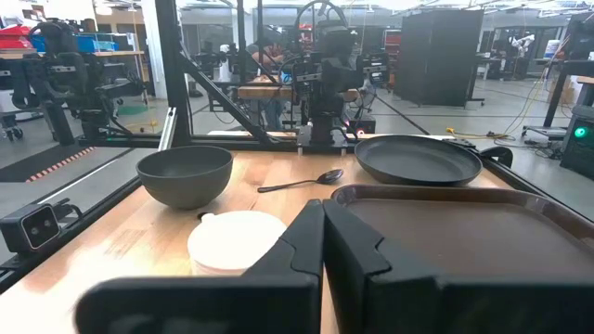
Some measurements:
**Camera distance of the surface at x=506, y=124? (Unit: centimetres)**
446.9

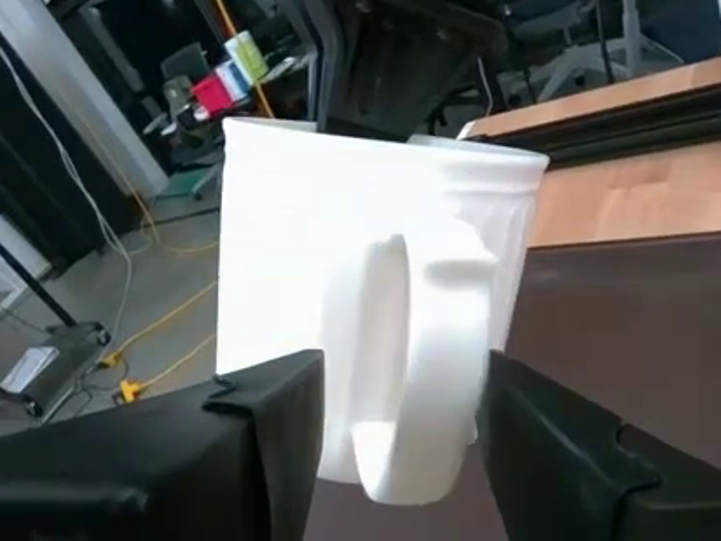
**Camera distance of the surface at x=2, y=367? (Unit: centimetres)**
332.5

